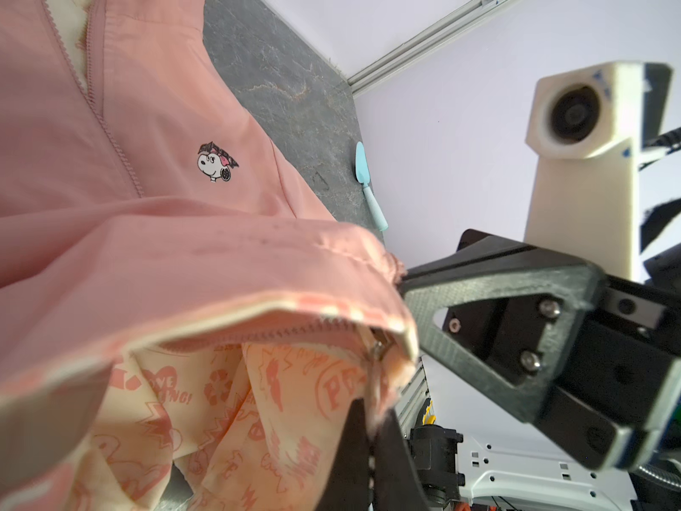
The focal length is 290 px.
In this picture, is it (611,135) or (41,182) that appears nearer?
(611,135)

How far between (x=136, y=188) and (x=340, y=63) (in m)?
0.659

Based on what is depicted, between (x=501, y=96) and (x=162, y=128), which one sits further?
(x=501, y=96)

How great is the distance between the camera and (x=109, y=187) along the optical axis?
0.728 ft

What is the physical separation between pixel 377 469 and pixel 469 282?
5.9cm

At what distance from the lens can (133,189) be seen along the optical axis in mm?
236

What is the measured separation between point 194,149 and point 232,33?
0.800 ft

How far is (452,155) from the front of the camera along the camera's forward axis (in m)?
0.679

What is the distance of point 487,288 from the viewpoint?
9.4cm

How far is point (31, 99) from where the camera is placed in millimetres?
199

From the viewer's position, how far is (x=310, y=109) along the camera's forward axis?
0.559 meters

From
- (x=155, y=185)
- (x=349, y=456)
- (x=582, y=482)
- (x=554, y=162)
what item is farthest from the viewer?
(x=582, y=482)

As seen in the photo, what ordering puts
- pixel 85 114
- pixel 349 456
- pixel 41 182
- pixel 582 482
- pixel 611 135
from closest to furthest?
1. pixel 349 456
2. pixel 611 135
3. pixel 41 182
4. pixel 85 114
5. pixel 582 482

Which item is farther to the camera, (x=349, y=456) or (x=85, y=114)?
(x=85, y=114)

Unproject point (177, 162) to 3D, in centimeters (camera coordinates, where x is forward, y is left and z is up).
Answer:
(27.5, 14.7, 7.9)

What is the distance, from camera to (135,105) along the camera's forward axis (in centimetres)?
25.2

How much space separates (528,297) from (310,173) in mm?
455

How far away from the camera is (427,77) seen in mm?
700

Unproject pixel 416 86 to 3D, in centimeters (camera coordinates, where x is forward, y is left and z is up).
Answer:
(71.4, -19.8, 40.5)

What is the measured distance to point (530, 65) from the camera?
0.584m

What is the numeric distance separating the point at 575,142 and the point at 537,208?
0.087ft

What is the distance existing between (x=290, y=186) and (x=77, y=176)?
23.4 cm

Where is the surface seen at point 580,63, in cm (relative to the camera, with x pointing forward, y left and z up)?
(54.1, -49.5, 37.0)
